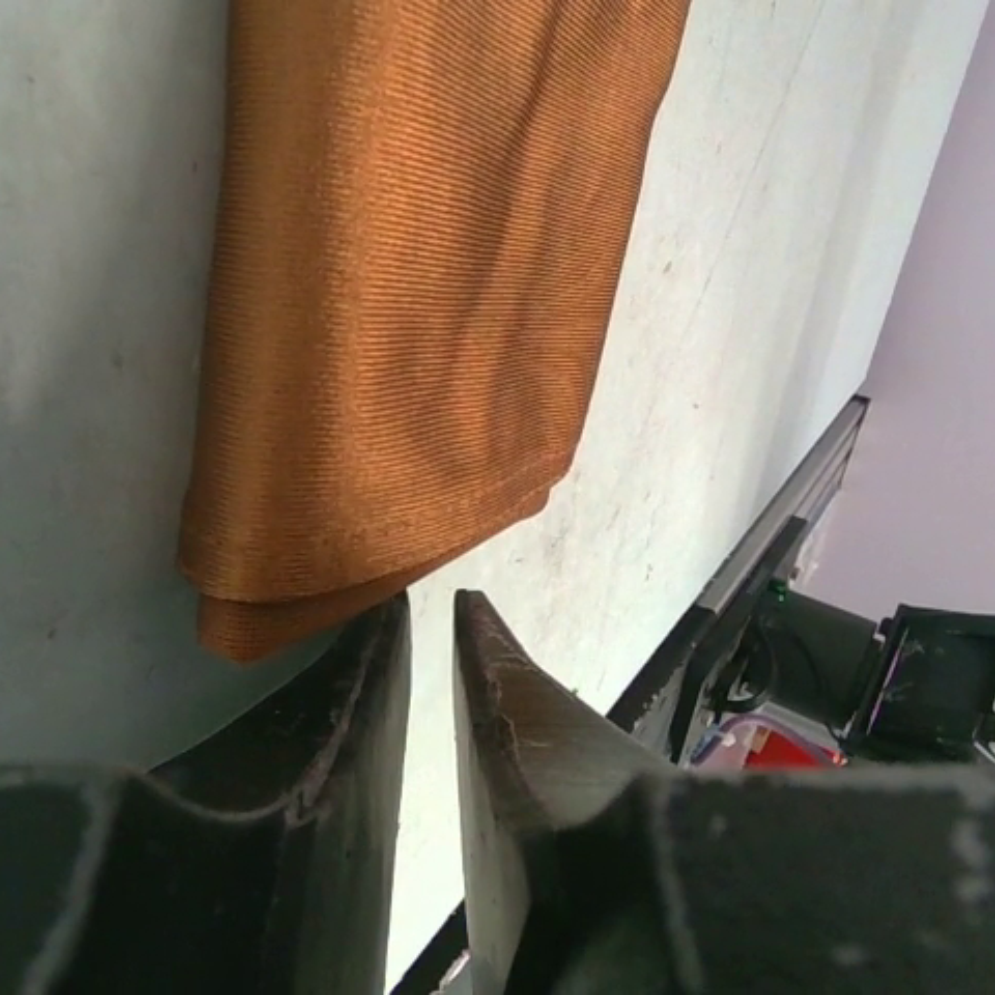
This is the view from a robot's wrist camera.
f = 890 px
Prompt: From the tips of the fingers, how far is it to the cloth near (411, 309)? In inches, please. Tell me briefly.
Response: Looks like 2.5 inches.

